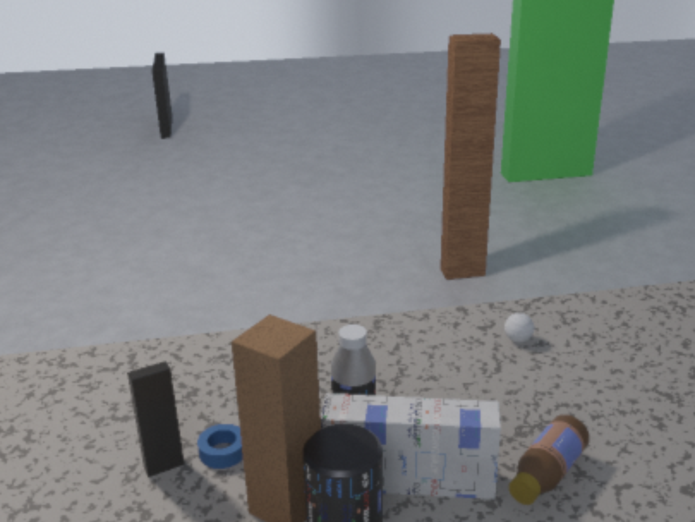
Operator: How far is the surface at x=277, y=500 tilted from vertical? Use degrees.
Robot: 0
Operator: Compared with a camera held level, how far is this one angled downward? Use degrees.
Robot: 28
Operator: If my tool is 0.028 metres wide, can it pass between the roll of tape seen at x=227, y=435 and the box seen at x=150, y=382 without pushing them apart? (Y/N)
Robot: N
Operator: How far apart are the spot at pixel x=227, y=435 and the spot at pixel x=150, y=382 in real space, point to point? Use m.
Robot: 0.133
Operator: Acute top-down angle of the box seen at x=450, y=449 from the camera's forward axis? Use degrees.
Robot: 83
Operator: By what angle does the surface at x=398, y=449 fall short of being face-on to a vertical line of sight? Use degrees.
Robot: 90
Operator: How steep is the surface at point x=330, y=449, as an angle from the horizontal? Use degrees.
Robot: 0
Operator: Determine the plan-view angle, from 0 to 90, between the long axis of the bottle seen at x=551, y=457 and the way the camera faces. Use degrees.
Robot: 39
